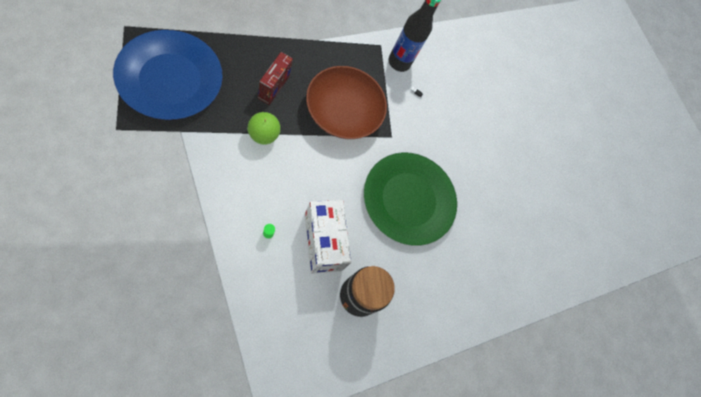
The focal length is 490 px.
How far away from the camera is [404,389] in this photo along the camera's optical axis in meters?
1.842

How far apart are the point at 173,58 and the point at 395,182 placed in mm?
555

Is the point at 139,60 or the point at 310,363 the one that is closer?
the point at 310,363

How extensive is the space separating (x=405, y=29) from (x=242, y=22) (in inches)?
53.26

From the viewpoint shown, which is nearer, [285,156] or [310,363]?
[310,363]

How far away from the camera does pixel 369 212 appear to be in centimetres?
103.4

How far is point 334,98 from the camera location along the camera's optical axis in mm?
1118

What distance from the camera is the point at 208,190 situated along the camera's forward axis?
0.988m

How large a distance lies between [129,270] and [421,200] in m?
1.198

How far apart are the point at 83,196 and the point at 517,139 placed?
153.3 centimetres

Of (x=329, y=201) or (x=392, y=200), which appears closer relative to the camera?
(x=329, y=201)

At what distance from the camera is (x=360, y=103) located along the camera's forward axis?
1128 millimetres

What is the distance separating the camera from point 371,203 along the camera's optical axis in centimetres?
104.5

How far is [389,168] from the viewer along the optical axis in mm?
1085

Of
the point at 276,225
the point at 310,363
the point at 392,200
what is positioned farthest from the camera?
the point at 392,200

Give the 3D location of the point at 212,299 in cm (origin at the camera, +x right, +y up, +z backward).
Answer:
(-50.8, -37.2, -179.2)

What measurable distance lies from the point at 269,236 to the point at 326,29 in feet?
5.230

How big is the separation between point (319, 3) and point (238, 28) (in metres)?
0.419

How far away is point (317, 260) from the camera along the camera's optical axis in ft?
2.974

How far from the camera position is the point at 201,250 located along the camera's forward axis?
1.842 m

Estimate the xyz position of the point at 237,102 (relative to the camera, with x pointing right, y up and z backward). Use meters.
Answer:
(-0.246, 0.210, -1.065)

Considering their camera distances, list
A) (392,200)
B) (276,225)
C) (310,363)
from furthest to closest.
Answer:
(392,200) > (276,225) > (310,363)

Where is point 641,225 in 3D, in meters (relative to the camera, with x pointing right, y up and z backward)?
(0.715, -0.066, -1.202)
